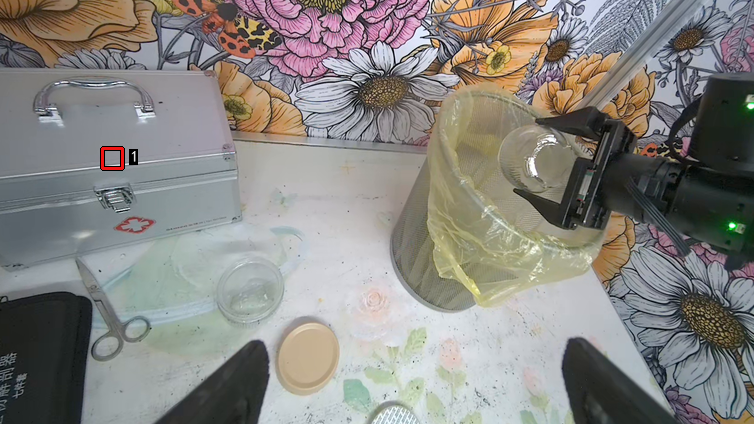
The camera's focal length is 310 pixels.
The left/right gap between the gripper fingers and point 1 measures 0.33 m left.
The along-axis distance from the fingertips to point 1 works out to 0.25 m.
